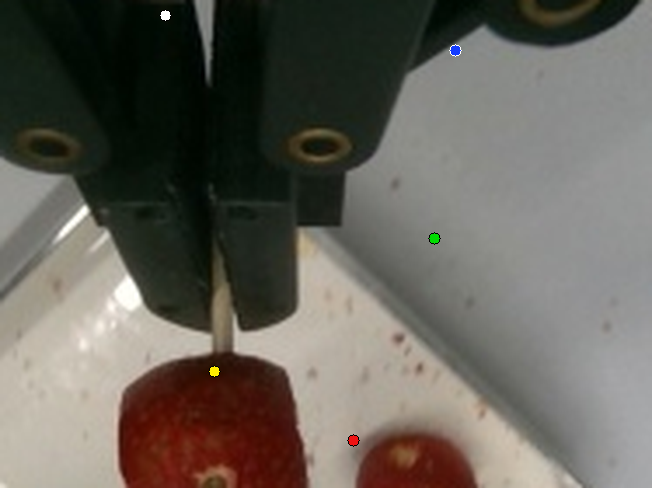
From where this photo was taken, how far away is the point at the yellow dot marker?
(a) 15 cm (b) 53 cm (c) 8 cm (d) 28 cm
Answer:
c
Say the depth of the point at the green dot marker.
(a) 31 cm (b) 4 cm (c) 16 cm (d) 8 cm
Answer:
c
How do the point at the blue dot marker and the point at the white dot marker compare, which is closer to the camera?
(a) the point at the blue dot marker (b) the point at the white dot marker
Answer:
b
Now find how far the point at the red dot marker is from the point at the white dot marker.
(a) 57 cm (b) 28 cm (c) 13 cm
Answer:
c
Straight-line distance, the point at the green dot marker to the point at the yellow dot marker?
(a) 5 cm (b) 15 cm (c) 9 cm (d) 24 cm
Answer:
c
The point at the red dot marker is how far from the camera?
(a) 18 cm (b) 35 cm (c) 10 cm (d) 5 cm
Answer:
a
